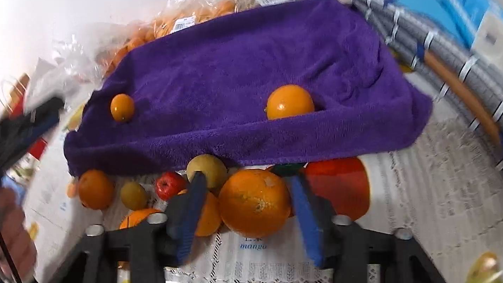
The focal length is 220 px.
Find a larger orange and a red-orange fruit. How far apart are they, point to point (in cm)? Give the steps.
Larger orange: pixel (289, 102), depth ~ 14.3 cm
Red-orange fruit: pixel (340, 186), depth ~ 12.6 cm
Gap in the image plane ~ 6.3 cm
Depth gap = 14.3 - 12.6 = 1.7 cm
Total distance = sqrt(gap in the image plane**2 + depth gap**2) = sqrt(6.3**2 + 1.7**2) = 6.5 cm
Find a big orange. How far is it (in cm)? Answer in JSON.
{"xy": [254, 202], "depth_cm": 10.8}
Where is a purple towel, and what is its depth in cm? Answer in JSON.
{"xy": [245, 59], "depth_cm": 24.2}
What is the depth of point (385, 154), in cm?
12.8
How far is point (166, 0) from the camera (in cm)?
38.4
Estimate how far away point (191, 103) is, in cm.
21.7
